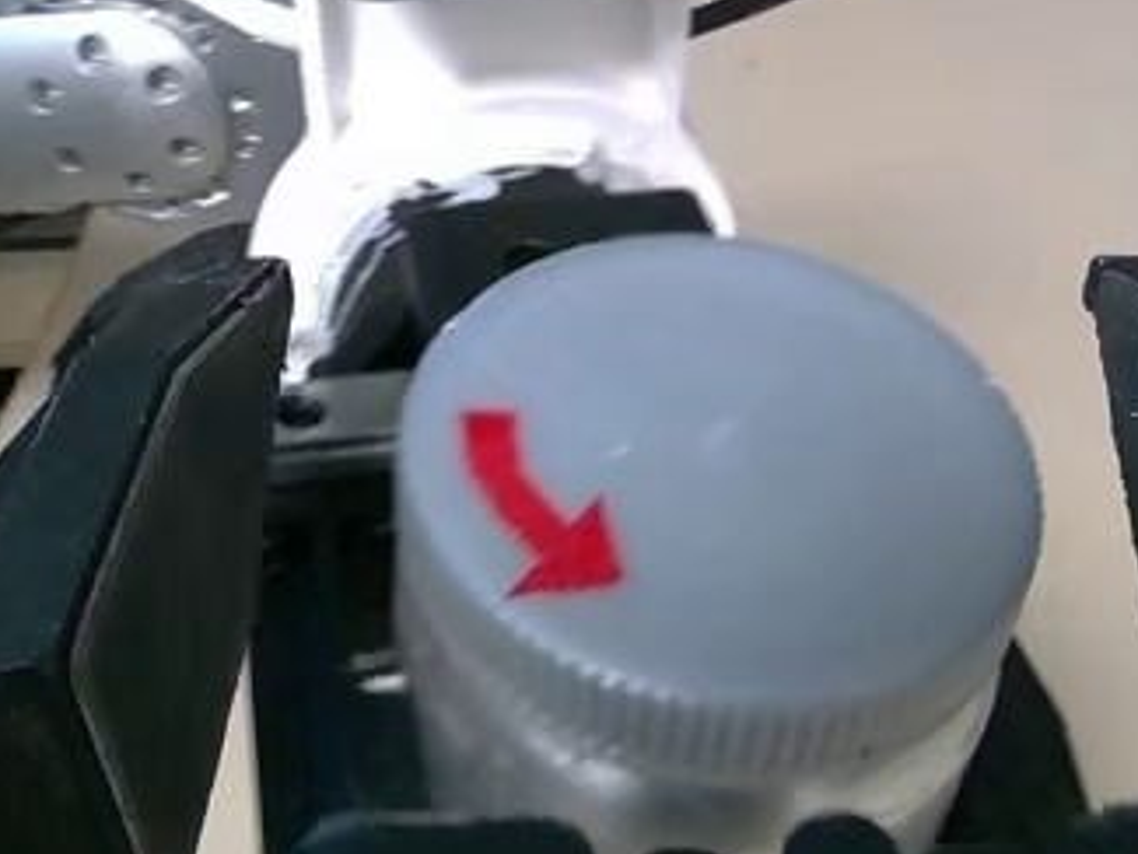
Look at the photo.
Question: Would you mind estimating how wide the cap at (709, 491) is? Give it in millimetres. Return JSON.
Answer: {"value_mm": 50}

